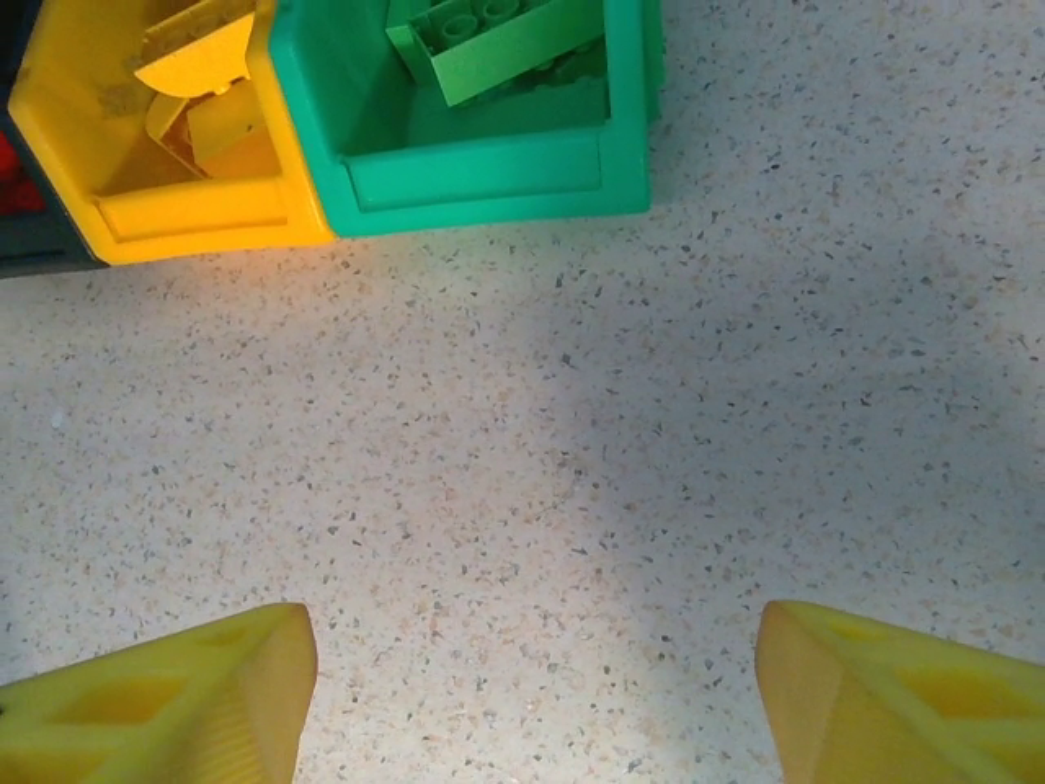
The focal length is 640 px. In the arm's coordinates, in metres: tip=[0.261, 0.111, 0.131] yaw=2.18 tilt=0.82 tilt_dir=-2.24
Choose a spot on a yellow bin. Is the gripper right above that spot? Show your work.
Yellow bin: at (154, 200)
Where the gripper would land: (648, 620)
Gap right in the image: about -0.181 m
Gap up in the image: about 0.162 m
Image right, in the arm's axes = (cos(yaw), sin(yaw)) = (cos(2.18), sin(2.18)) = (-0.572, 0.820)
Image up, in the arm's axes = (-sin(yaw), cos(yaw)) = (-0.820, -0.572)
Move = gap right * image right + gap up * image up = -0.181 * (-0.572, 0.820) + 0.162 * (-0.820, -0.572) = (-0.029, -0.241) m
Goal = tip + move = (0.261, 0.111) + (-0.029, -0.241) = (0.232, -0.130) m
Length of the move = sqrt((-0.029)^2 + (-0.241)^2) = 0.243 m
Lined up (within 0.02 m)? 0.243 >= 0.02, so no
